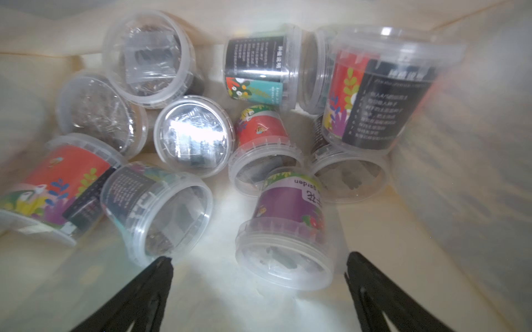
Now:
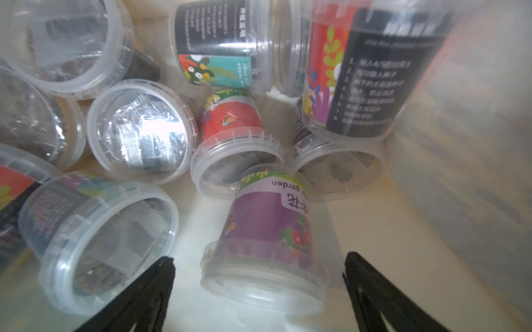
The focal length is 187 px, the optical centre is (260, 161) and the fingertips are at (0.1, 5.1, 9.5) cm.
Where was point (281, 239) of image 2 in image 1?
[302, 222]
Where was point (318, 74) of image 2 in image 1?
[338, 99]
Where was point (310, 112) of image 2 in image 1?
[329, 127]
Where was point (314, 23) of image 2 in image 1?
[337, 64]
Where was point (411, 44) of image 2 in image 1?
[407, 85]
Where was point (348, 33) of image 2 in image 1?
[362, 74]
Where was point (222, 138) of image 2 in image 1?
[257, 143]
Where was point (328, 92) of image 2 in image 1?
[345, 112]
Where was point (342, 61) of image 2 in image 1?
[357, 92]
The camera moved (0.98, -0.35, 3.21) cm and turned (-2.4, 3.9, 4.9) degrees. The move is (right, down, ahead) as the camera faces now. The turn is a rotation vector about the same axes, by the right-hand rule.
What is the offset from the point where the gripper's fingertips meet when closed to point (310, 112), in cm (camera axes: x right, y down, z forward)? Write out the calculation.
Match in image 1: (329, 127)
Lens distortion: small
Corrected for the turn = (329, 127) rotated by (2.4, -3.9, -4.9) degrees = (312, 115)
Disparity in y = 115 - 112 = 3 px, too small to triangulate
Depth: about 12.6 cm
Right of the camera: about 3.4 cm
Down from the camera: about -3.1 cm
Offset = (right, down, depth) - fingertips = (3.4, -3.1, 12.6) - (0.1, 5.1, 9.5) = (3.3, -8.2, 3.1) cm
Is that point where the fingertips would close? no
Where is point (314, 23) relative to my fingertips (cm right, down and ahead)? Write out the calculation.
Match in image 1: (337, 64)
Lens distortion: small
Corrected for the turn = (337, 64) rotated by (2.4, -3.9, -4.9) degrees = (315, 51)
Disparity in y = 51 - 23 = 28 px
Pixels from centre = 51 - 161 = -110 px
Depth = (focal length * move down - pixels from centre * move ahead) / disparity = (187 * (-0.35) - (-110) * 3.21) / 28 = (-65.45 - (-353.1)) / 28 = 287.65 / 28 = 10.3 cm
Right of the camera: about 3.0 cm
Down from the camera: about -7.1 cm
Offset = (right, down, depth) - fingertips = (3.0, -7.1, 10.3) - (0.1, 5.1, 9.5) = (2.9, -12.2, 0.8) cm
Is that point where the fingertips would close? no
